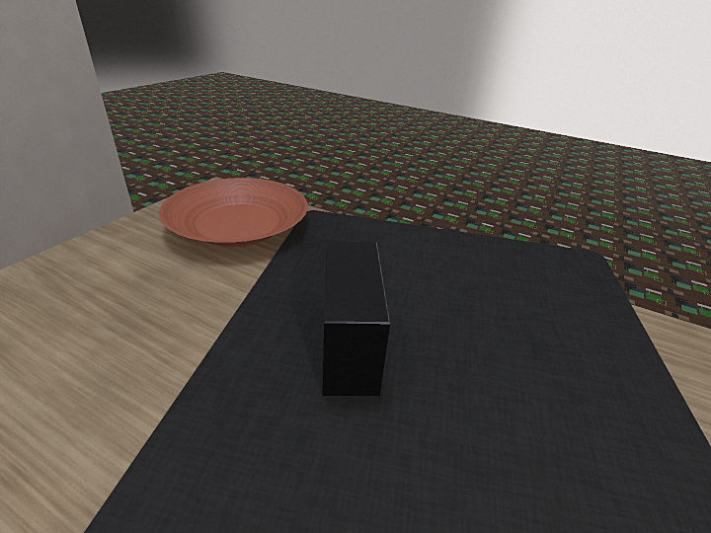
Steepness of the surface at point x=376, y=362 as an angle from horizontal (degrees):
90
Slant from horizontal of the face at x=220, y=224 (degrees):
0
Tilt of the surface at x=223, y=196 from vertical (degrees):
58
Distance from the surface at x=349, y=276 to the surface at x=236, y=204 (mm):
249
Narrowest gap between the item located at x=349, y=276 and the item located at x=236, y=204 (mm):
88
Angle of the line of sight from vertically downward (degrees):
56
